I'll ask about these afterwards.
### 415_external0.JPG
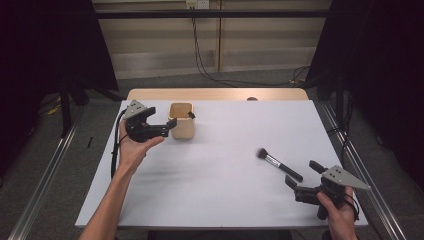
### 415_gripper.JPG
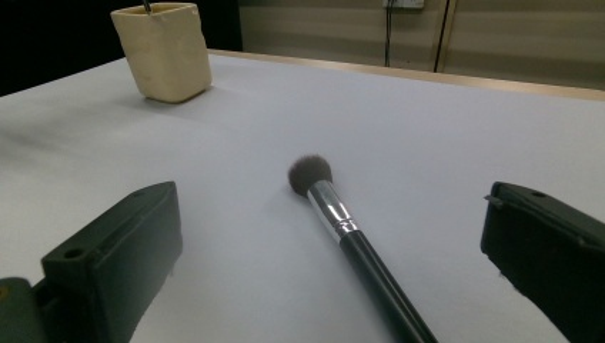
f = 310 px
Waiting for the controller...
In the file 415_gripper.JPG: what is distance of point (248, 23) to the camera ~1676 mm.
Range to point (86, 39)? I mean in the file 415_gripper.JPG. ~836 mm.
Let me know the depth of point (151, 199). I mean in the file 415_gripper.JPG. ~77 mm.
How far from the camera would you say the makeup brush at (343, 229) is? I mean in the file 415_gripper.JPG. ~192 mm.
